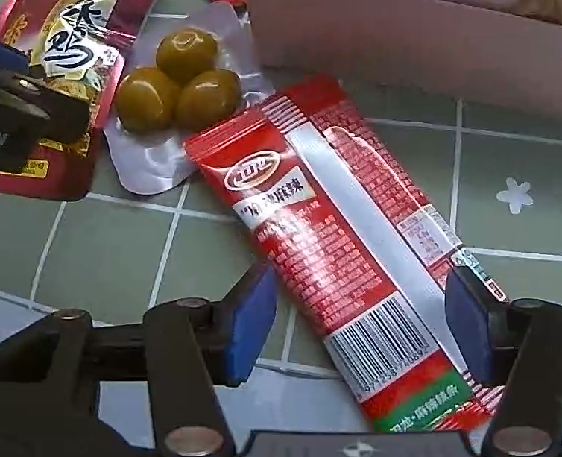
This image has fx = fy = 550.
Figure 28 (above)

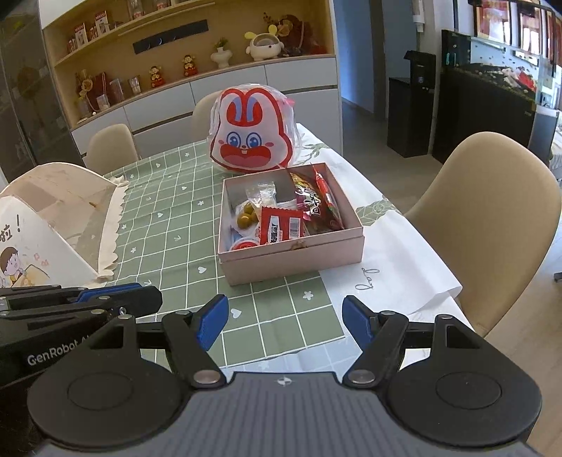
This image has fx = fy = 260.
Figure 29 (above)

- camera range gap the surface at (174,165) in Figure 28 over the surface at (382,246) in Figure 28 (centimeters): 3.3
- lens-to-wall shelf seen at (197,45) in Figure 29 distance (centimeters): 124.9
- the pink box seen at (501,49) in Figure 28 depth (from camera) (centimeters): 17.9
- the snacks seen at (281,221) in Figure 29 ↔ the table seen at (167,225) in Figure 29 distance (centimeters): 27.4
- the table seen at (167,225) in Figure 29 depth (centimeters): 50.5
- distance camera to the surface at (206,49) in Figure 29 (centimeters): 127.9
